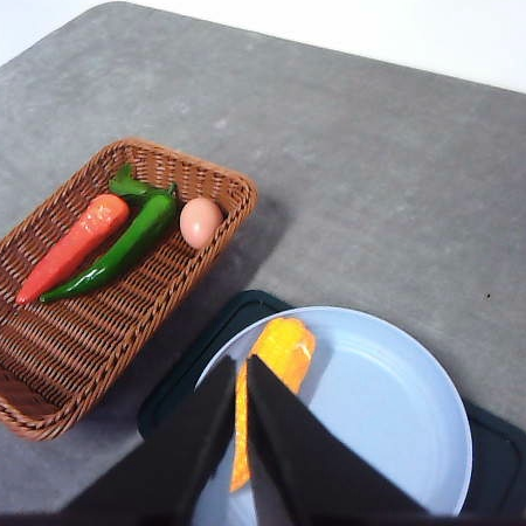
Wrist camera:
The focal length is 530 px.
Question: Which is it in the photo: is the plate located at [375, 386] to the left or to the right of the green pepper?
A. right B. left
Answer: A

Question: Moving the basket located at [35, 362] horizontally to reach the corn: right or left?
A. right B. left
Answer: A

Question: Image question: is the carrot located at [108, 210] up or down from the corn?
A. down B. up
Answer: B

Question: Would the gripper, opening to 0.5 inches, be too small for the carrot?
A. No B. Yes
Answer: B

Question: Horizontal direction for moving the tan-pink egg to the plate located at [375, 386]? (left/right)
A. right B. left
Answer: A

